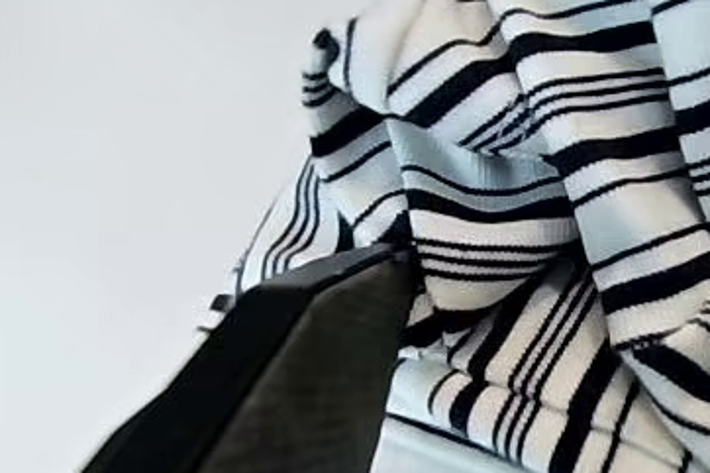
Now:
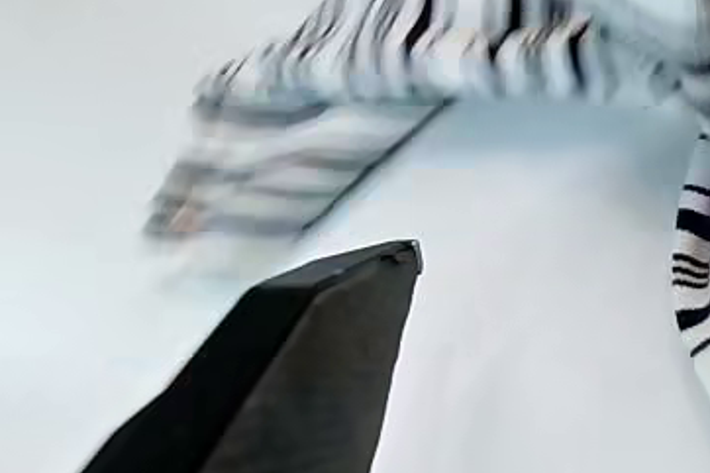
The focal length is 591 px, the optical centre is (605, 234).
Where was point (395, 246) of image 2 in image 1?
on the gripper
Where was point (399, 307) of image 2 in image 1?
on the gripper
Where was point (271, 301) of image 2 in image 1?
on the gripper
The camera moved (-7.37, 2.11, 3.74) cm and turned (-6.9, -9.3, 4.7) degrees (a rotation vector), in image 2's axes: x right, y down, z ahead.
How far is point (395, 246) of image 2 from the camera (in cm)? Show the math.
Same point in image 1: it moves with the camera, so can't triangulate
Depth by eye ≈ 9.3 cm
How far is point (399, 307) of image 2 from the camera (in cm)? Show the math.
Same point in image 1: it moves with the camera, so can't triangulate
Depth by eye ≈ 9.2 cm
